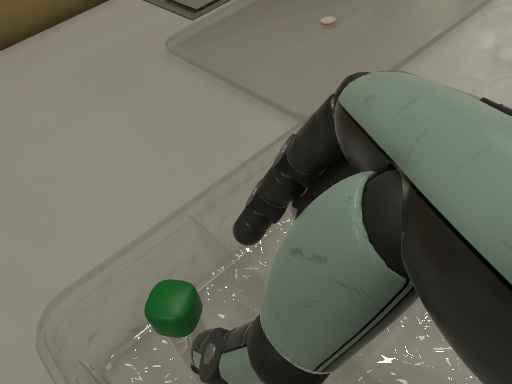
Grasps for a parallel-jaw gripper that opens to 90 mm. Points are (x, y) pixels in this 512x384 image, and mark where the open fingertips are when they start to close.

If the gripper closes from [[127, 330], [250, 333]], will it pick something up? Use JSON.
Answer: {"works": true}

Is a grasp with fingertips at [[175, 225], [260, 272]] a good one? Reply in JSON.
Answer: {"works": false, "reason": "misses"}

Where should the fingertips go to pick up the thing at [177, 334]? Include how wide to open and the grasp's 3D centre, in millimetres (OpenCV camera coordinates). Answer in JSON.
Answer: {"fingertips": [[144, 358], [229, 305]], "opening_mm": 48, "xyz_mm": [-34, 70, 232]}

